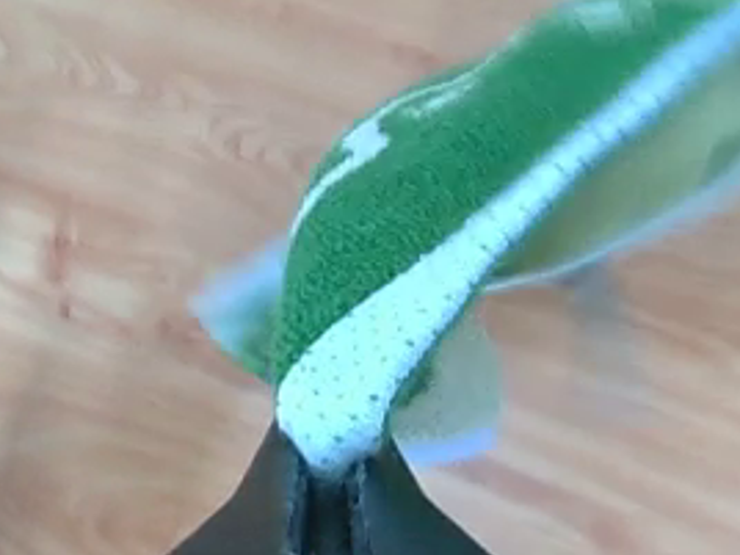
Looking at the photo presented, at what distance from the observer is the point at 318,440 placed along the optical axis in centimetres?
12.6

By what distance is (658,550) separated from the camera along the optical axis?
18.57 inches

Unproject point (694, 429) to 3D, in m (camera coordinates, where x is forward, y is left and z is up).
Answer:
(0.474, -0.143, -0.067)

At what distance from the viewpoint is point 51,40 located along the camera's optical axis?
59.5 cm

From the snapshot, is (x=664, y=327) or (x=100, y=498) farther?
(x=100, y=498)

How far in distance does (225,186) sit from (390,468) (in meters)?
0.45

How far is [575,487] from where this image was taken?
48.5 centimetres

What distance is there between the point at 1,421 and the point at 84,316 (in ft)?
0.24

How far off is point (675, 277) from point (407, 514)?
1.331 feet

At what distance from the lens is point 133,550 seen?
1.775 feet

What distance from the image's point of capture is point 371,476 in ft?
0.38

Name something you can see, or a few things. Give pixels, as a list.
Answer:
- towel (575,161)

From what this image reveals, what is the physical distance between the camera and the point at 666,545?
471 mm

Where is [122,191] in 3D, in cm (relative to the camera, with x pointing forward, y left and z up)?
(56.9, 13.2, 4.6)

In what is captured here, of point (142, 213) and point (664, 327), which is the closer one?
point (664, 327)

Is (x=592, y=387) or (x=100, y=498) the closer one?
(x=592, y=387)

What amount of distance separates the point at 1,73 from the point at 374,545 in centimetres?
56.5

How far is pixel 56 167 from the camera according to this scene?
583 mm
